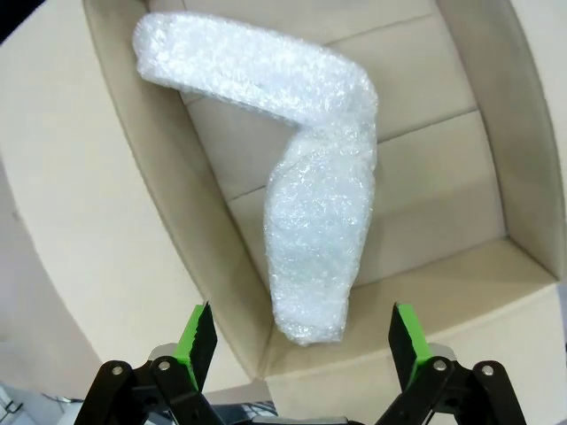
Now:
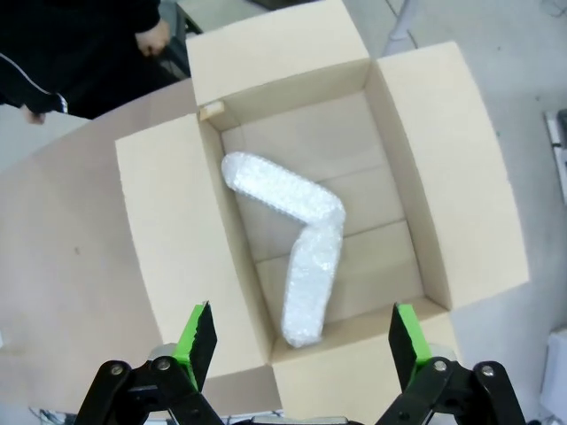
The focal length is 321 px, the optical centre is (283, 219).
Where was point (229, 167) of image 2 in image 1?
[141, 45]
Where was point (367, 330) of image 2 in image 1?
[423, 312]
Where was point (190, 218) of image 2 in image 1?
[80, 152]
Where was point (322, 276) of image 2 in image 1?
[340, 241]
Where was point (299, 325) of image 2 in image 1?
[302, 321]
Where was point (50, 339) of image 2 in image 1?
[24, 322]
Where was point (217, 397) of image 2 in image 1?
hidden
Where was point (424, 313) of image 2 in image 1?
[518, 281]
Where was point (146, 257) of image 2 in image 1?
[38, 231]
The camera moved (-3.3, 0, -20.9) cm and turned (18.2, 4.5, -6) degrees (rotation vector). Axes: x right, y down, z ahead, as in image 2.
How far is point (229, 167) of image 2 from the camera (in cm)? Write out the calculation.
Match in image 1: (141, 45)
Lens distortion: too large to triangulate
Depth by eye ≈ 41.5 cm
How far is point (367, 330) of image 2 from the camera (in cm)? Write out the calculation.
Match in image 1: (423, 312)
Lens distortion: too large to triangulate
Depth by eye ≈ 40.8 cm
